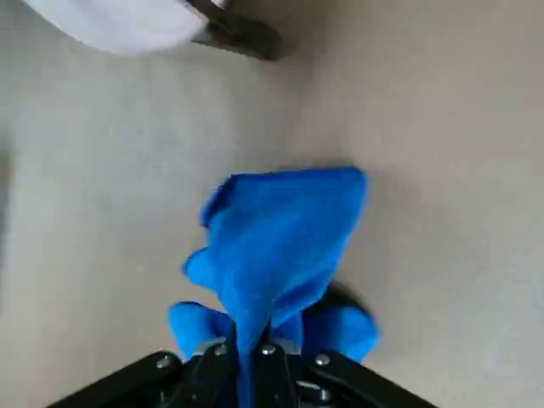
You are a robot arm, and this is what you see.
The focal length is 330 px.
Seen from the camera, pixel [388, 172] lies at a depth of 21.8 cm.
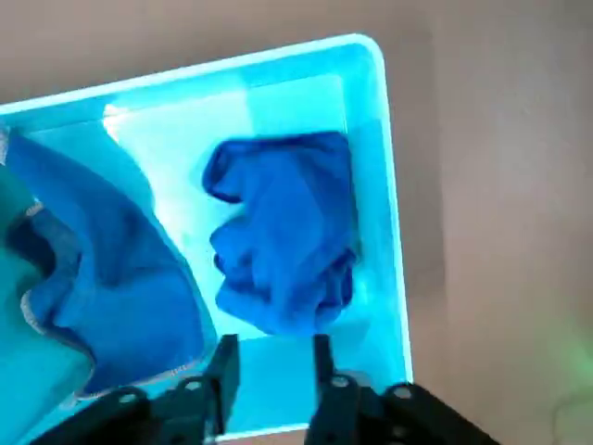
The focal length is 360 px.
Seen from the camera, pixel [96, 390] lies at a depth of 31.2 cm.
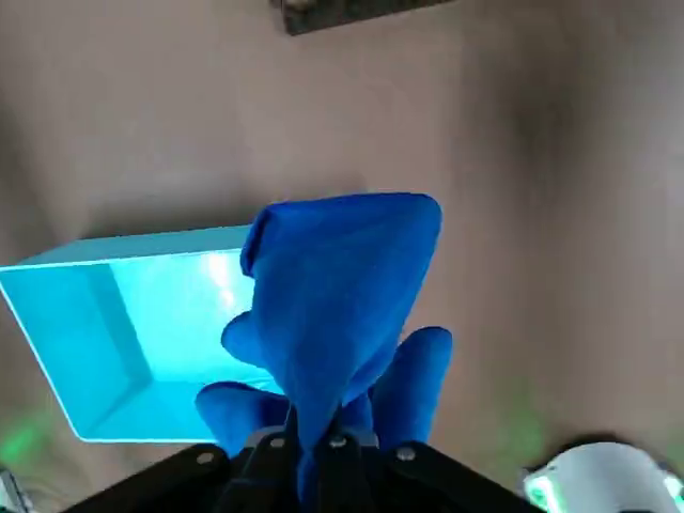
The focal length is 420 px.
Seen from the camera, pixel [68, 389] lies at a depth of 48.5 cm.
